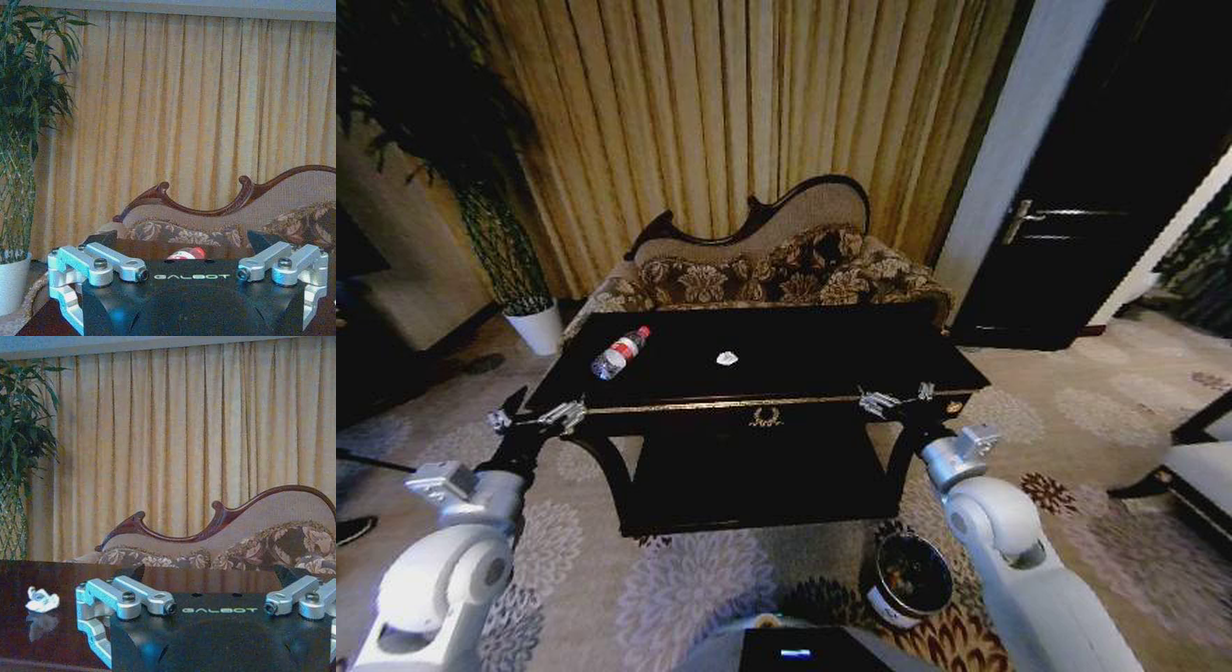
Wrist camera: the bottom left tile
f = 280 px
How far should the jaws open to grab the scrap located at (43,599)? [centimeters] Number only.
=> 5
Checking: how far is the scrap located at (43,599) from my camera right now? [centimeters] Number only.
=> 46
